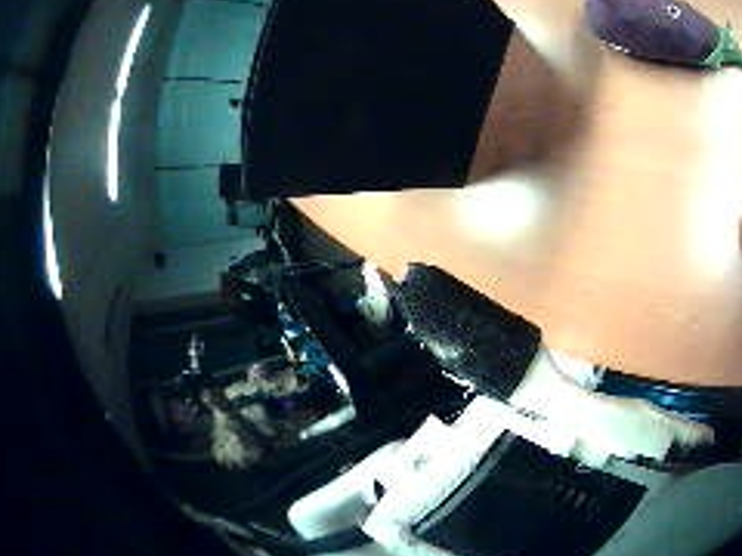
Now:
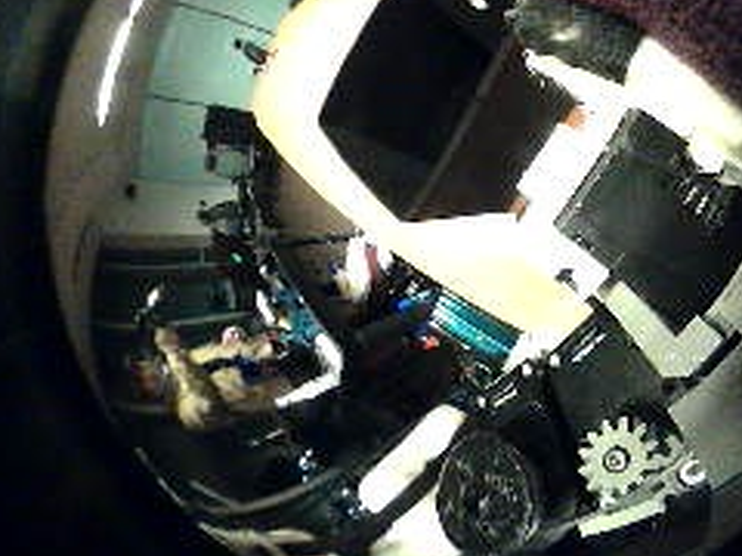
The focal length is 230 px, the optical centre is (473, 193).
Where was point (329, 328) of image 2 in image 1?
[333, 356]
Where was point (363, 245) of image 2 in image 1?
[375, 269]
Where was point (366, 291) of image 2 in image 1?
[388, 313]
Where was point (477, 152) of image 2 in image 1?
[312, 81]
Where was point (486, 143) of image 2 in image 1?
[326, 68]
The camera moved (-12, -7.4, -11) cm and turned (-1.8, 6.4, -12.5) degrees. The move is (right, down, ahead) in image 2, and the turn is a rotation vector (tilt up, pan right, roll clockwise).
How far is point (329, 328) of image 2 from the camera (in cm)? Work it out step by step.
Same point in image 1: (333, 356)
Lens distortion: too large to triangulate
Depth by eye ≈ 64.5 cm
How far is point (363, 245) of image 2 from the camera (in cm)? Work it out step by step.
Same point in image 1: (375, 269)
Lens distortion: too large to triangulate
Depth by eye ≈ 131.8 cm
